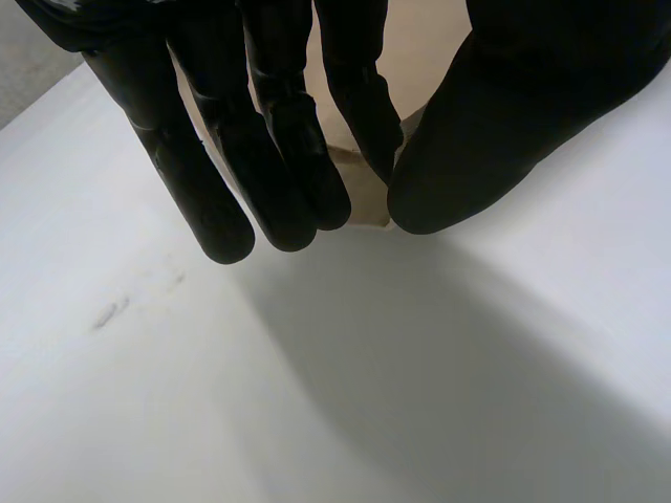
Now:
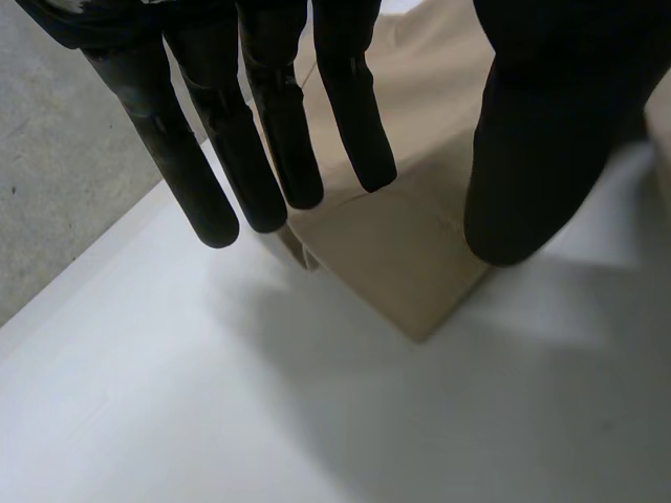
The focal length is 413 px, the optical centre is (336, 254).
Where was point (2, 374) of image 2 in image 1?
[42, 138]
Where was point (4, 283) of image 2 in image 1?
[23, 74]
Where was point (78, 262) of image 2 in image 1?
[82, 67]
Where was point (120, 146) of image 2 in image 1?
out of view
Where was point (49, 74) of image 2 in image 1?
out of view
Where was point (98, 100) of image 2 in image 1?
out of view
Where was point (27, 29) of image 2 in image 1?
out of view
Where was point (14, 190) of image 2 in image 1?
out of view
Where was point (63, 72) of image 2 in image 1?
out of view
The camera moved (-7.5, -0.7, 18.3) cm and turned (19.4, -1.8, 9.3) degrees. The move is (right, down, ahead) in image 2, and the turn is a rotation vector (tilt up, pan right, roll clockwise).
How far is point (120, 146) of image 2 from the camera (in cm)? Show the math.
Same point in image 1: out of view, so can't triangulate
Depth ≈ 52.5 cm
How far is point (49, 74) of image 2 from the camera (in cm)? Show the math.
Same point in image 1: out of view, so can't triangulate
Depth ≈ 47.2 cm
